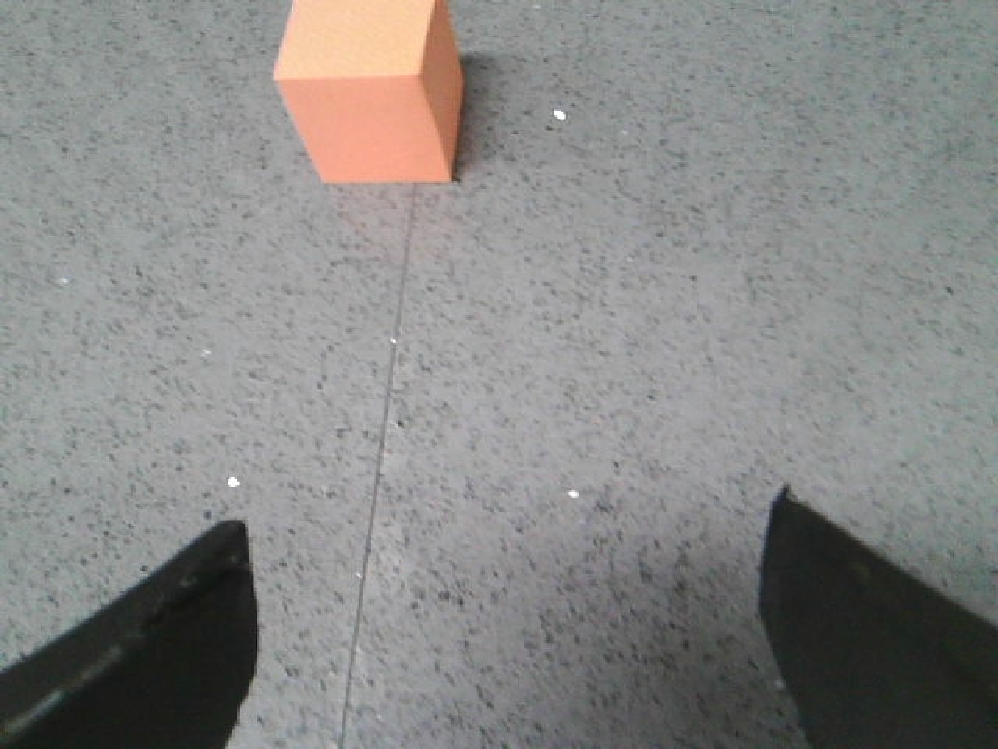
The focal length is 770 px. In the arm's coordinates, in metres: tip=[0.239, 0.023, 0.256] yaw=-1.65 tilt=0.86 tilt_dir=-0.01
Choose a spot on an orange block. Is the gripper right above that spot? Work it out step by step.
Orange block: pixel (368, 78)
Where the gripper would land: (555, 678)
Gap right in the picture ≈ -0.058 m
Gap up in the picture ≈ 0.208 m
Picture right, in the arm's axes = (cos(yaw), sin(yaw)) = (cos(-1.65), sin(-1.65)) = (-0.079, -0.997)
Picture up, in the arm's axes = (-sin(yaw), cos(yaw)) = (0.997, -0.079)
Move = gap right × picture right + gap up × picture up = -0.058 × (-0.079, -0.997) + 0.208 × (0.997, -0.079) = (0.212, 0.041) m
New position = tip + move = (0.239, 0.023) + (0.212, 0.041) = (0.451, 0.064) m
Length of the move = √(0.212² + 0.041²) = 0.216 m
Lined up (within 0.02 m)? 0.216 ≥ 0.02, so no
